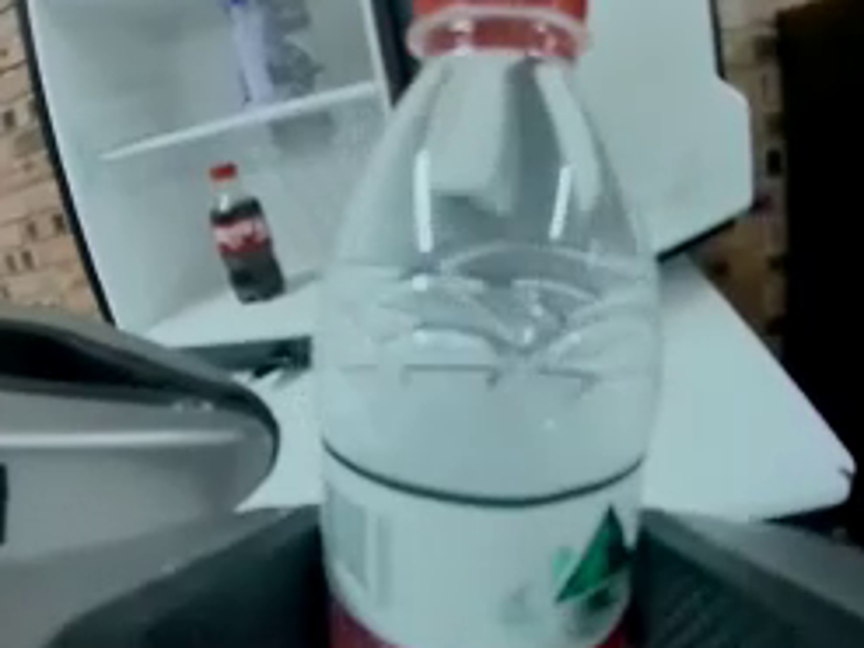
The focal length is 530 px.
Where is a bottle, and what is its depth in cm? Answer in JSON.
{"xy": [487, 345], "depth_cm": 6.7}
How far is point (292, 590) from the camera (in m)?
0.07
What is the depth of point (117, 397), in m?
0.09
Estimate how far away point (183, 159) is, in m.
0.65
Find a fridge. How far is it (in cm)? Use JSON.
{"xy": [131, 47], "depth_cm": 56.4}
